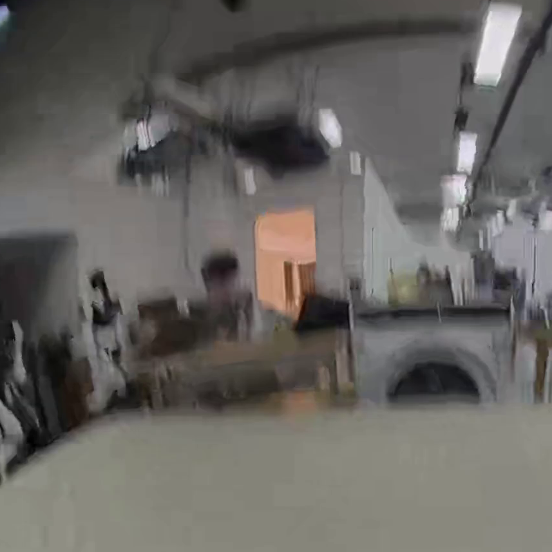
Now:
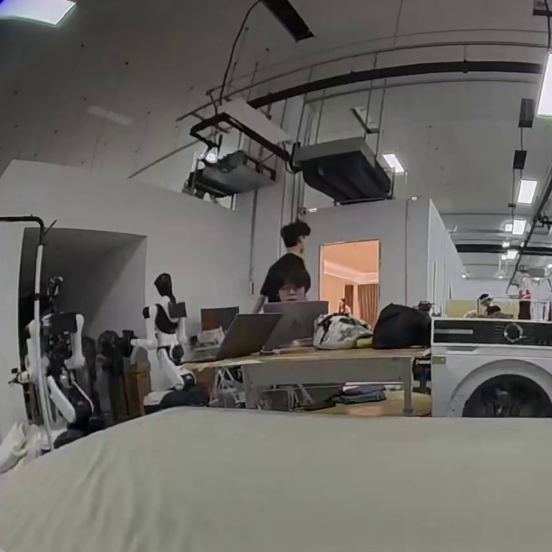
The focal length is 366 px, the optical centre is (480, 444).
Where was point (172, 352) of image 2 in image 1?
[111, 352]
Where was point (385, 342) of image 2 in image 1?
[308, 335]
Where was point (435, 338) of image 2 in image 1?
[356, 328]
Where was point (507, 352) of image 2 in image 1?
[430, 337]
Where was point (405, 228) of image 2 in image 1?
[341, 199]
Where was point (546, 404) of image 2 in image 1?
[472, 384]
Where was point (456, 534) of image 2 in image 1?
[347, 548]
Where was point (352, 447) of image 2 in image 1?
[268, 453]
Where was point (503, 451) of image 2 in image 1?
[411, 446]
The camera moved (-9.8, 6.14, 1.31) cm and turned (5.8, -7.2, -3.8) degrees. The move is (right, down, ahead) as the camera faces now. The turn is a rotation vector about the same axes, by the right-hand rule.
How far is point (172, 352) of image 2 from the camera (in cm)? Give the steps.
In image 1: (111, 352)
Lens distortion: too large to triangulate
Estimated depth ~ 271.6 cm
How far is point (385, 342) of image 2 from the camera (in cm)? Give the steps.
In image 1: (308, 335)
Lens distortion: too large to triangulate
Estimated depth ~ 127.6 cm
